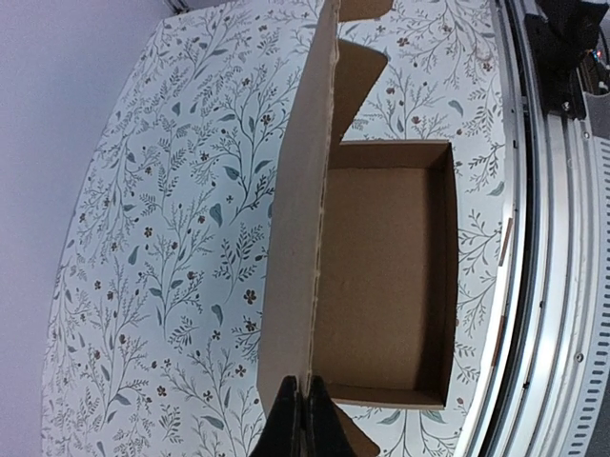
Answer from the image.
When the point at x=430, y=123 and the point at x=487, y=314 are compared by camera distance, the farther is the point at x=430, y=123.
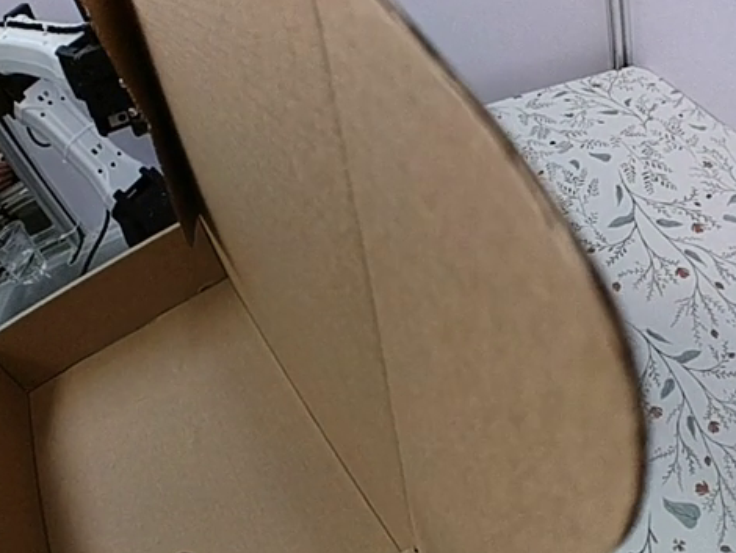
When the point at x=146, y=65 and the point at x=603, y=221 are compared by camera distance, the farther is the point at x=603, y=221.
